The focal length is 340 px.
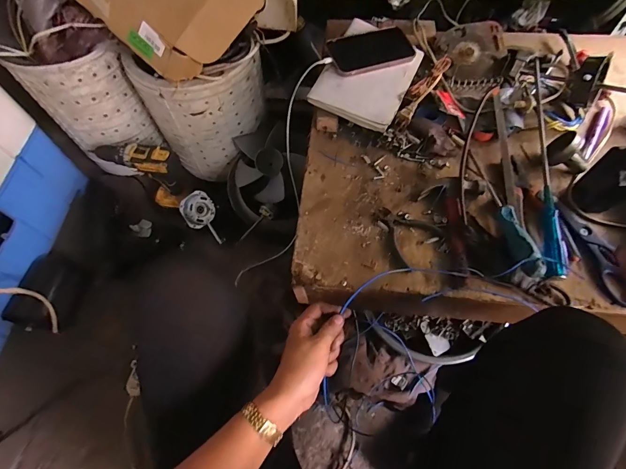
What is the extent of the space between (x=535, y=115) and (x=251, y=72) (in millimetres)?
552

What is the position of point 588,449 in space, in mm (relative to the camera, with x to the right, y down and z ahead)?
(279, 217, 349)

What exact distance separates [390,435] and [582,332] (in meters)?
0.440

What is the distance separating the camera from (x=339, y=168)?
0.598 meters

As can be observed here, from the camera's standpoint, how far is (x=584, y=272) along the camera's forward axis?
0.484 metres

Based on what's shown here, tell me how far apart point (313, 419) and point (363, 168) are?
52.0 centimetres

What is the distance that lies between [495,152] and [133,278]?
0.854 meters

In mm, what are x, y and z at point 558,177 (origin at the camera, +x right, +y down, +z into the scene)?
(398, -92, 559)

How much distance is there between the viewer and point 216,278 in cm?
88.2

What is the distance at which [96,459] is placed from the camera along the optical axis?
0.714 m

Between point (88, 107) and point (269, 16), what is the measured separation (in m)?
0.450

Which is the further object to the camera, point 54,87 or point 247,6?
point 54,87

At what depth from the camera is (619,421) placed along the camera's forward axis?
33.6 centimetres

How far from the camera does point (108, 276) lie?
85.5cm

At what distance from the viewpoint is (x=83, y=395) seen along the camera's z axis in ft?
2.522

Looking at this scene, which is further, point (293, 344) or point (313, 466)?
point (313, 466)

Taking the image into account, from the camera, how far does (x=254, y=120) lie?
84.5cm

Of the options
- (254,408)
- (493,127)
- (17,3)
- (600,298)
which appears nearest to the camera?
(254,408)

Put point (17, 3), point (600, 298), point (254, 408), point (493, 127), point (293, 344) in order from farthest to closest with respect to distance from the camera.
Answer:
point (17, 3) → point (493, 127) → point (600, 298) → point (293, 344) → point (254, 408)

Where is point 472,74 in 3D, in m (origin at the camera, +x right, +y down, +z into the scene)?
(0.309, -0.309, 0.667)

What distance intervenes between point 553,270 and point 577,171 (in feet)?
0.645

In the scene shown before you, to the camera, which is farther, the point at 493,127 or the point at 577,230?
the point at 493,127

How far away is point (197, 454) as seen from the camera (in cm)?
32.9
